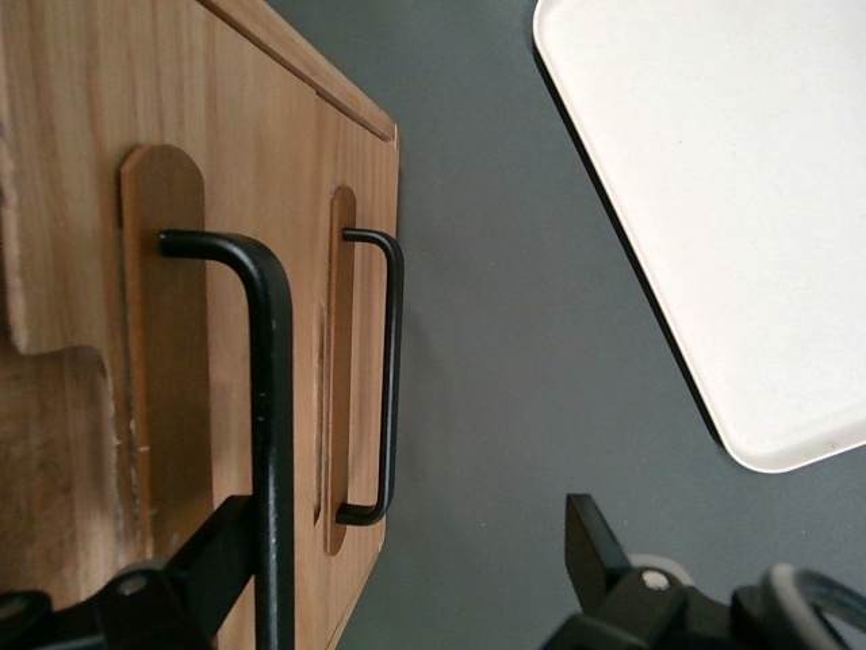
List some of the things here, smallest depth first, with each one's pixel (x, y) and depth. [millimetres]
1. wooden cabinet: [271, 129]; 195 mm
2. white tray: [725, 140]; 357 mm

